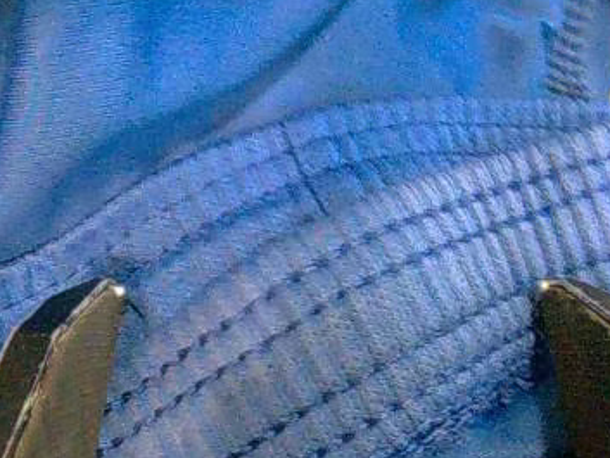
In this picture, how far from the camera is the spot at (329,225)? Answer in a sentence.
The depth is 0.101 metres.
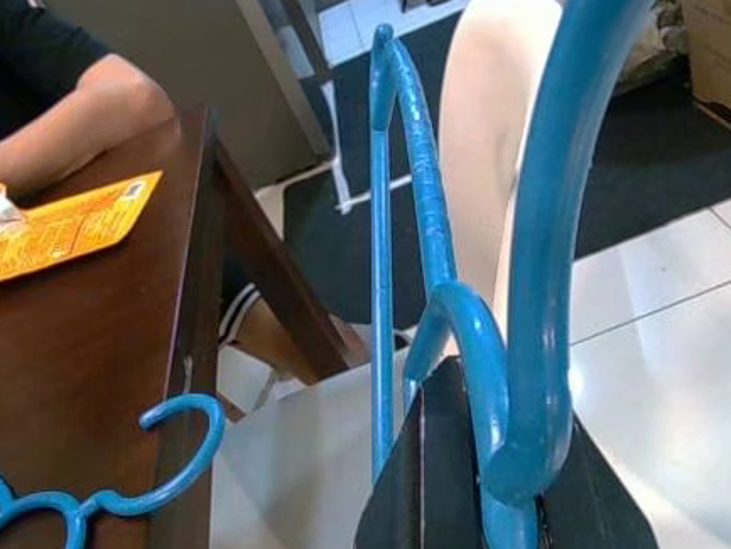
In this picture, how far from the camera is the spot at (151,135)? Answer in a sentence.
The depth is 0.706 metres.
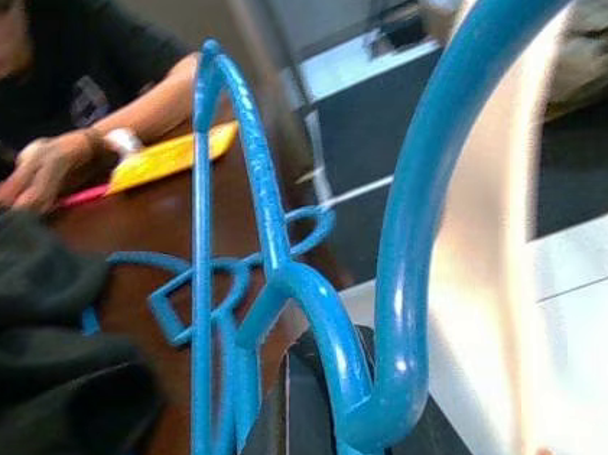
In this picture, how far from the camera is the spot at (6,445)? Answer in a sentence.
The depth is 0.253 metres.
